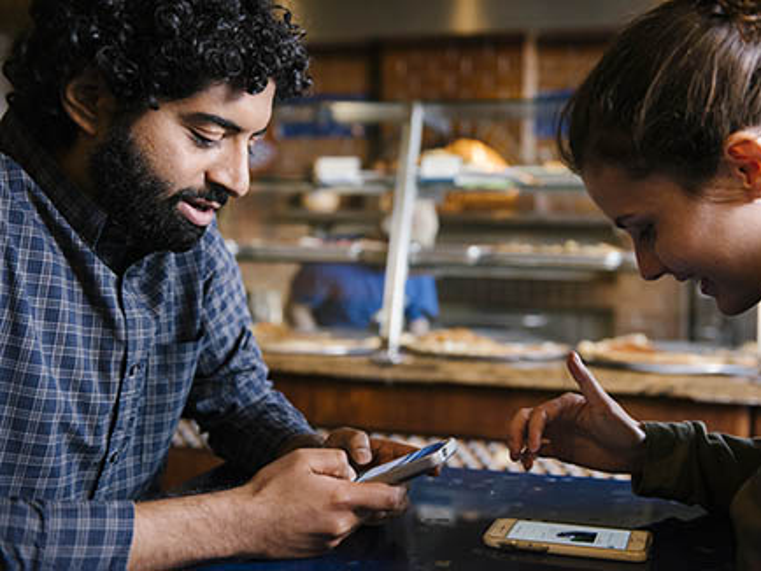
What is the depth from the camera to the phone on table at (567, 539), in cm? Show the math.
Edge pixels: (484, 532), (650, 547)
True span parallel to the image plane ≈ 23.0 cm
Apparent span = √((650 - 484)² + (547 - 532)²) = 167 px
Focal length ≈ 800 px
Distance from the camera = focal length · true span / apparent span = 800 · 23.0 / 167 = 110.2 cm
